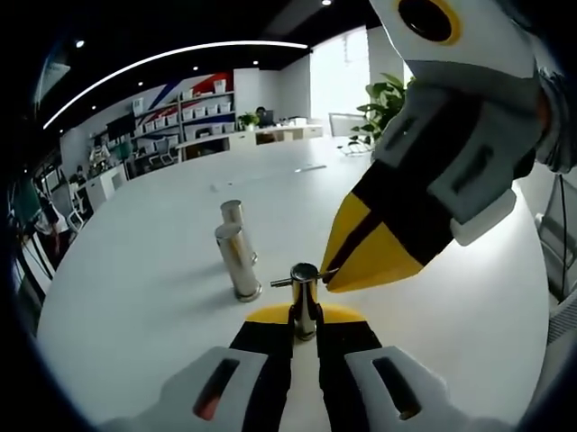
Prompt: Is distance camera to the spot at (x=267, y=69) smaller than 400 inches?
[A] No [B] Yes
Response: B

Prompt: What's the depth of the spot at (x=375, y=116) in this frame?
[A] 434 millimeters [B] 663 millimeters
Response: B

